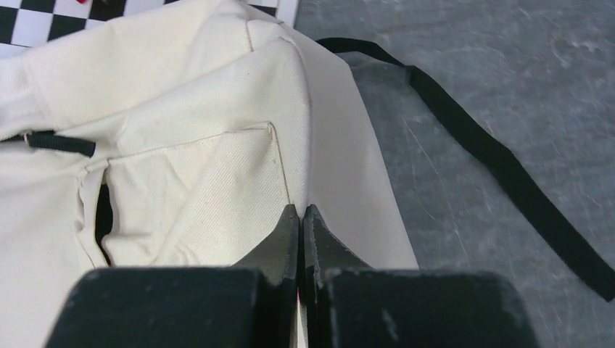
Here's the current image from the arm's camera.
Operator: So how far away from us is the spot at [528, 307] in this picture?
Robot: The camera is separated from the spot at [528, 307] by 26.2 cm.
Operator: Relative to the camera, is the spot at [535, 228] farther off than the spot at [140, 209]? Return a boolean.
Robot: True
Operator: What's the depth of the spot at [407, 212] in this frame?
Robot: Relative to the camera, the spot at [407, 212] sits at a depth of 27.4 cm.
Operator: How distant is the spot at [407, 212] from the spot at [460, 140]?
Robot: The 3D distance between the spot at [460, 140] and the spot at [407, 212] comes to 7.8 cm.
Operator: What distance is the spot at [460, 140] from the camera at?
Robot: The z-distance from the camera to the spot at [460, 140] is 27.3 cm.
Operator: dist the spot at [140, 209] to the spot at [535, 228]?
Robot: Going straight from the spot at [140, 209] to the spot at [535, 228] covers 31.8 cm.
Operator: Say the depth of the spot at [72, 264].
Robot: The spot at [72, 264] appears at a camera distance of 23.9 cm.
Operator: If I'm looking through this camera, how far away is the spot at [559, 123]?
Robot: In this image, the depth of the spot at [559, 123] is roughly 26.8 cm.
